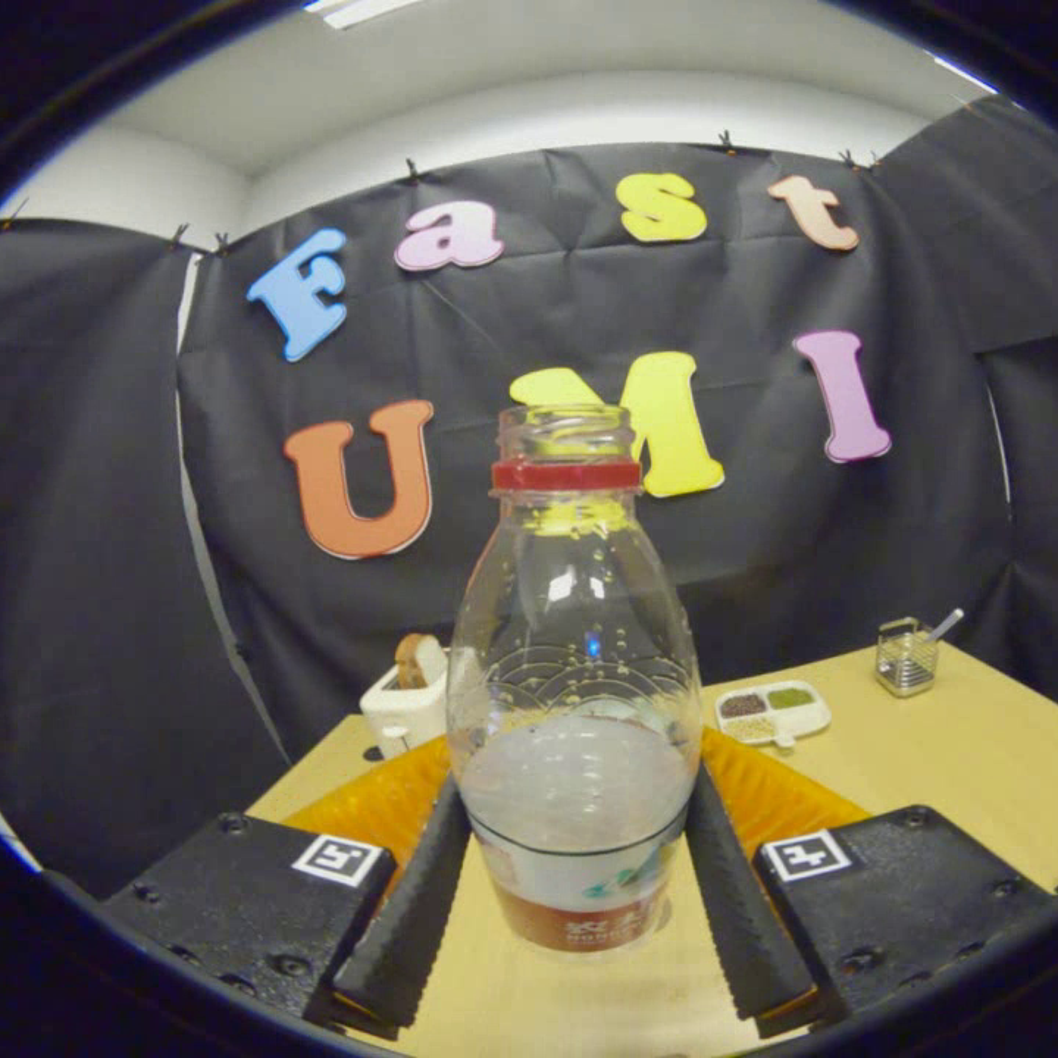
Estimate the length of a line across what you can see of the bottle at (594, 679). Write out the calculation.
Physical size ≈ 5.7 cm
Edge pixels: (448, 679), (698, 679)
Apparent size = 698 - 448 = 250 px
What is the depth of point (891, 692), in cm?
57.7
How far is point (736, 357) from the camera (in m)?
0.79
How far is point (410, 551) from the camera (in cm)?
81.7
